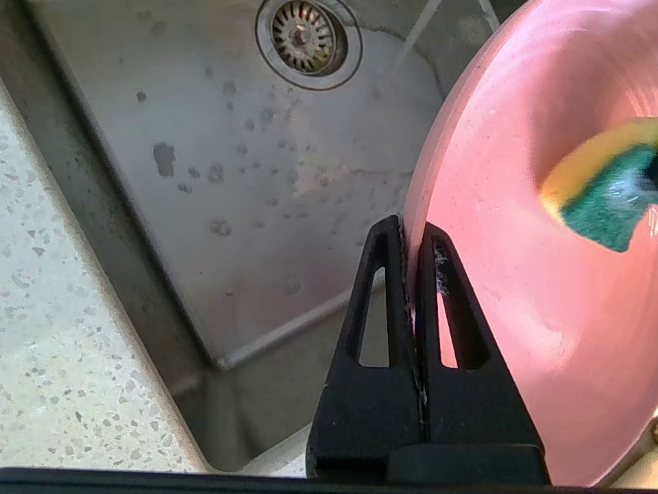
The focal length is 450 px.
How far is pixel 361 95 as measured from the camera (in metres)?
0.466

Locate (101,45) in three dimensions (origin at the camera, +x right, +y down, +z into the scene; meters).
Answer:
(-0.195, -0.173, 0.397)

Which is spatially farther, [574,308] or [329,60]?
[329,60]

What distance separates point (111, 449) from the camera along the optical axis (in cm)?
19.7

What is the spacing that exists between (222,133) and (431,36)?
0.269 metres

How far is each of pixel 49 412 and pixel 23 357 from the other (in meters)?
0.025

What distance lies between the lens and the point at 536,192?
0.572 feet

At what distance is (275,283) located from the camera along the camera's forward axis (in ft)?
1.359

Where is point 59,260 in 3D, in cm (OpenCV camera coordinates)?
(-11.7, 0.6, 20.2)

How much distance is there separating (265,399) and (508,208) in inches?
10.90

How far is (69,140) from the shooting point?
37.6 cm

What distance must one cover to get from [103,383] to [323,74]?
360mm

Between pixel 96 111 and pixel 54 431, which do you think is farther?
pixel 96 111

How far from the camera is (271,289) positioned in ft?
1.351

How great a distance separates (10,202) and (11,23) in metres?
0.262

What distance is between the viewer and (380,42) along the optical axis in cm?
48.1

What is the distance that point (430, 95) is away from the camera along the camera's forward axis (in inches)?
19.44

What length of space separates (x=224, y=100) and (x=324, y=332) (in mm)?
234

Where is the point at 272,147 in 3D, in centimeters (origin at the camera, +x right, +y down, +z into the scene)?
(-5.3, -9.4, 43.0)

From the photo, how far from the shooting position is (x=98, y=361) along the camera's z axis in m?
0.201
